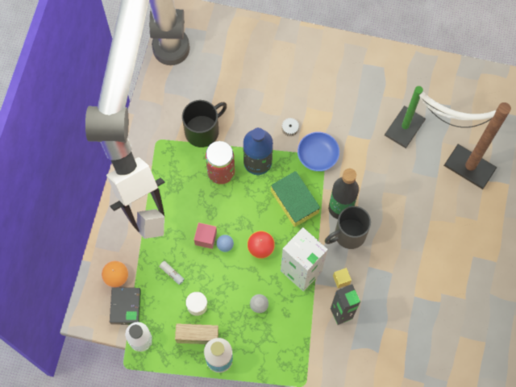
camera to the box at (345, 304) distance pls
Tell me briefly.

Estimated at 211 centimetres.

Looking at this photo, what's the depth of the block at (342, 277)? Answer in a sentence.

It's about 227 centimetres away.

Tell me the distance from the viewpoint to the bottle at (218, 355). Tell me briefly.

211 centimetres.

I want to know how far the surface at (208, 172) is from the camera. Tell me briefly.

About 235 centimetres.

